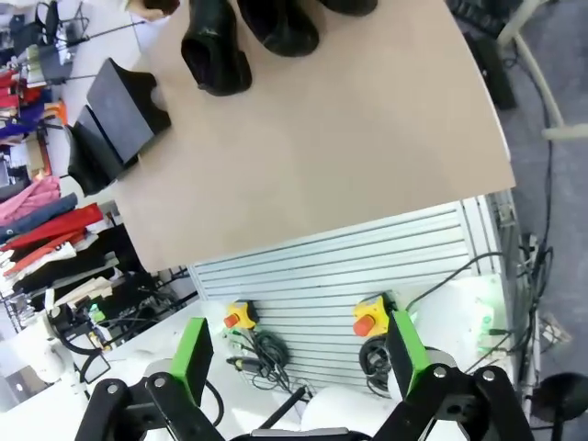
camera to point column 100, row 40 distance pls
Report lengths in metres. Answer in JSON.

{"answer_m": 2.55}

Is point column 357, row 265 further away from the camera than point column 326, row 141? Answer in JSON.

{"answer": true}

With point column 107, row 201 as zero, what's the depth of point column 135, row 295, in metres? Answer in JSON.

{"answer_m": 0.64}

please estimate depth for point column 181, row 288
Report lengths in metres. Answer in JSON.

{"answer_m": 3.01}

